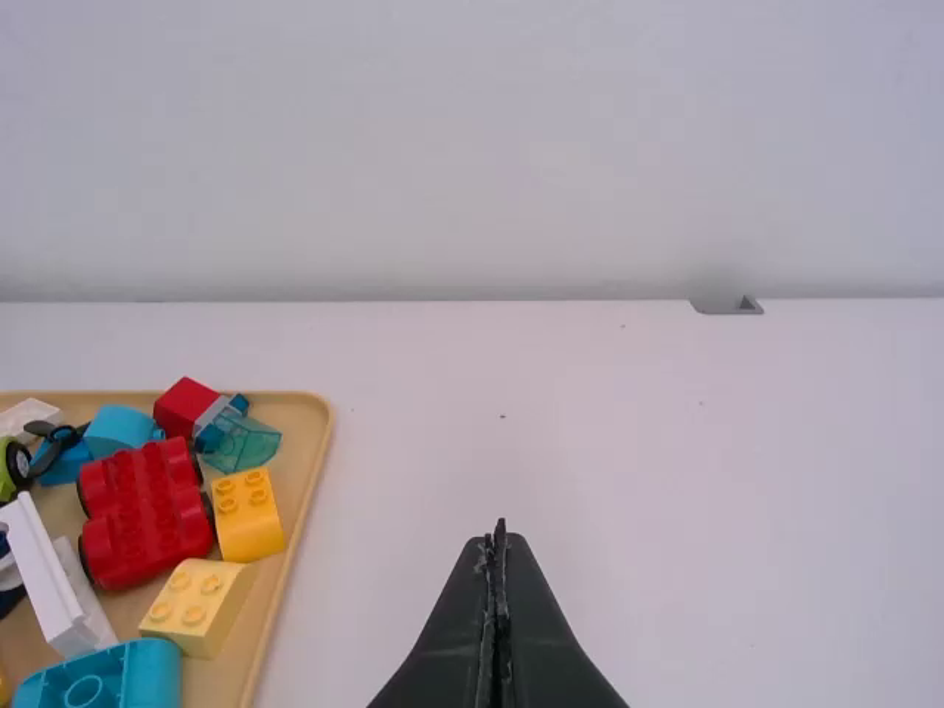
1. What's the along-axis gap between the gripper tips and the orange-yellow block at [251, 534], in centimetres?
About 16.6 centimetres
2. Should the jaws be shifted right to match up with the orange-yellow block at [251, 534]? Answer yes or no.
No
